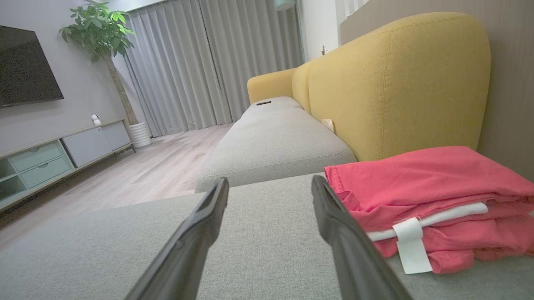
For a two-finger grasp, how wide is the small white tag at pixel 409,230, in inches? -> Approximately 1.0 inches.
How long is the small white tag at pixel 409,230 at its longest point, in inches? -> Approximately 2.0 inches.
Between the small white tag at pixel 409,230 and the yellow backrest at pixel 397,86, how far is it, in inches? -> Approximately 17.4 inches.
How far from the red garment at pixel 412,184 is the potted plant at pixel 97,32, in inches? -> Approximately 149.0 inches.
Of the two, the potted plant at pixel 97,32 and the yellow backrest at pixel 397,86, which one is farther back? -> The potted plant.
